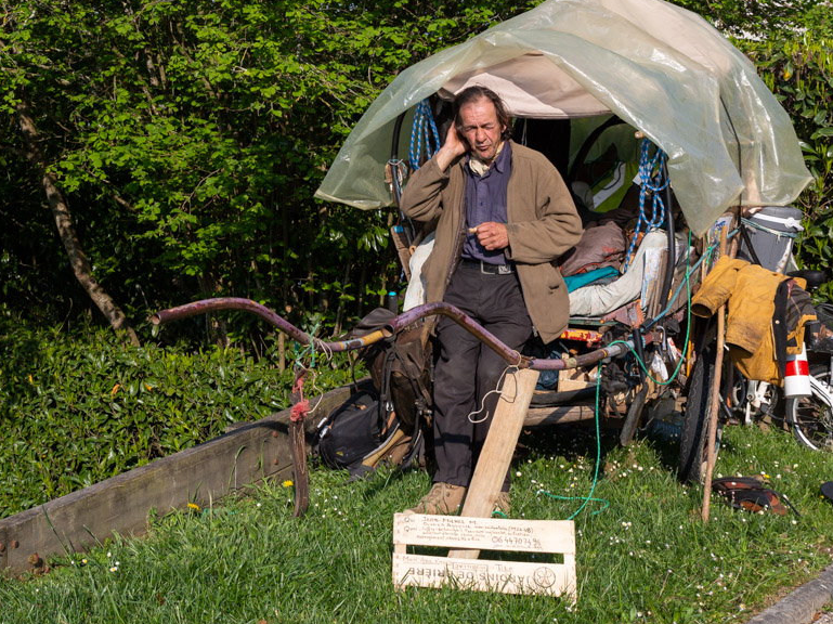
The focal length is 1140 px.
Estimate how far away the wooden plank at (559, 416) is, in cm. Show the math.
Edge pixels: (525, 418), (594, 412)
Actual span ~ 36.0 cm
Apparent span = sqrt((594 - 525)**2 + (418 - 412)**2) = 69 px
Depth = focal length * actual span / apparent span = 1140 * 36.0 / 69 = 594.8 cm
